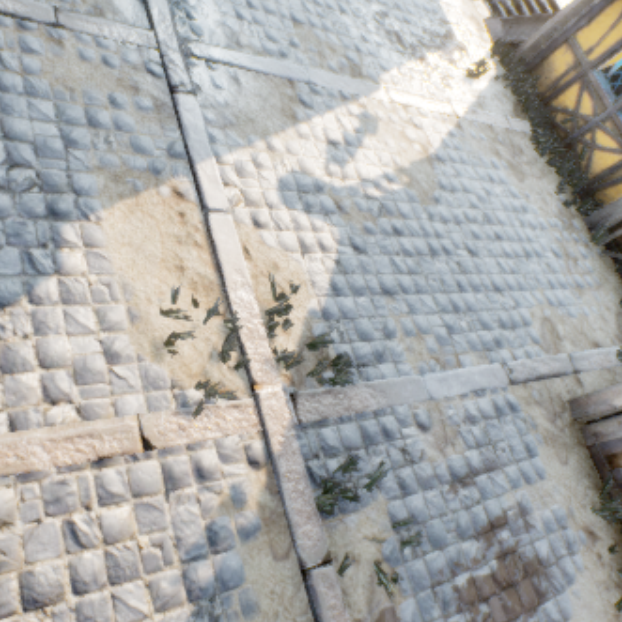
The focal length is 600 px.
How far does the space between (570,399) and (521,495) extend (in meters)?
1.75

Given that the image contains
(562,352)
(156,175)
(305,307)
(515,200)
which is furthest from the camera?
(515,200)

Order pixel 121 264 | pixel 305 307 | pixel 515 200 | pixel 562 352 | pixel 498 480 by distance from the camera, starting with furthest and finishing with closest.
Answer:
pixel 515 200
pixel 562 352
pixel 498 480
pixel 305 307
pixel 121 264

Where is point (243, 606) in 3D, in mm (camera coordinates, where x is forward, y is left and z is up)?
(4260, 500, -2086)

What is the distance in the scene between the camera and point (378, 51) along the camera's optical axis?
29.1ft

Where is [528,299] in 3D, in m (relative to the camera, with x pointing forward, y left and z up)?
(8.28, -2.81, 0.16)

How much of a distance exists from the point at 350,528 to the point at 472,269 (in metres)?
3.97

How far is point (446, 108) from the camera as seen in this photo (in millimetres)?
9291

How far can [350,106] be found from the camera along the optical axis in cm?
783

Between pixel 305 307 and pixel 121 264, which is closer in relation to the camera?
pixel 121 264

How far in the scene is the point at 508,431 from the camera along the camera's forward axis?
685 cm

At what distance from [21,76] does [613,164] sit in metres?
9.02

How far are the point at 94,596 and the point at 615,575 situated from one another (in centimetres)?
564

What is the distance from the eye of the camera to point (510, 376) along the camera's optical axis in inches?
287

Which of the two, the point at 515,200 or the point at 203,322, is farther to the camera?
the point at 515,200

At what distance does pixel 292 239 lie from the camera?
614 centimetres

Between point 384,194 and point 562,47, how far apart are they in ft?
18.6

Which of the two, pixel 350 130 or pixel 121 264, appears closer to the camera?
pixel 121 264

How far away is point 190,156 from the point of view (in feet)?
18.7

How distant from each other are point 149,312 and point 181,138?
2.02 meters

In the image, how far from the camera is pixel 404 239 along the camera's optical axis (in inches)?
286

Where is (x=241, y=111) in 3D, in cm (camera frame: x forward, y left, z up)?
(653, 79, 219)

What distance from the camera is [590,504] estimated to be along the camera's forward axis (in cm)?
715
